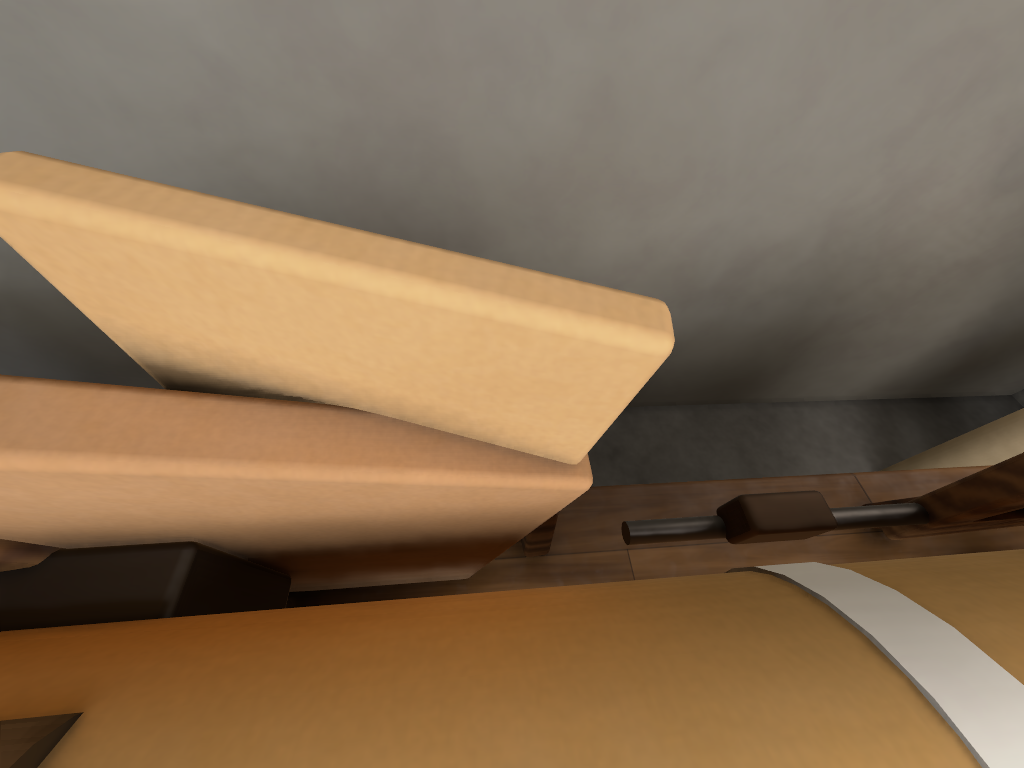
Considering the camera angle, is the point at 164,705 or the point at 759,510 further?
the point at 759,510

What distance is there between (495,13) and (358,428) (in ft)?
2.75

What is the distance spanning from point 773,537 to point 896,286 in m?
1.42

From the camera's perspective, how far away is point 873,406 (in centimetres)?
205.9

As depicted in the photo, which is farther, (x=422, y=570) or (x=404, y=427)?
(x=422, y=570)

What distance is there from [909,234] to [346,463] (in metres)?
1.74

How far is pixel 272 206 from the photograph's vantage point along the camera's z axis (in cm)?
94.9

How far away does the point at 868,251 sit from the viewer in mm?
1219

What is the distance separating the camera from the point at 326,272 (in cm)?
17.7

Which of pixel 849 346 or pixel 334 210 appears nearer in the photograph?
pixel 334 210

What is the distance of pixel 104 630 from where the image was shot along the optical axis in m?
0.27

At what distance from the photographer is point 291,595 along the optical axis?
63.6 centimetres

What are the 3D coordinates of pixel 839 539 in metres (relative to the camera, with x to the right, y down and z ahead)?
(0.668, 0.317, 0.757)

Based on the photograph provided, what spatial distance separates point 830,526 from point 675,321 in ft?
3.28

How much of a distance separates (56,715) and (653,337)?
372 mm

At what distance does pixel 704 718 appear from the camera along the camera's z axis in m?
0.20

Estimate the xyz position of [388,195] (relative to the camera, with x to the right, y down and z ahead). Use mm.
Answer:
(-316, -482, 949)

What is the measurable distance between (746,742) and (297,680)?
0.25 m

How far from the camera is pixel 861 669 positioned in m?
0.22

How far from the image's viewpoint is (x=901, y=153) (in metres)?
0.96

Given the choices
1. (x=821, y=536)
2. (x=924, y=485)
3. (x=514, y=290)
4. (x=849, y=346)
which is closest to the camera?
(x=514, y=290)

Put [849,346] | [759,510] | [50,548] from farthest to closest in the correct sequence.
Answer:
1. [849,346]
2. [759,510]
3. [50,548]

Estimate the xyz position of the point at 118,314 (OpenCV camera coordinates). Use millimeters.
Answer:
(-237, -42, 223)
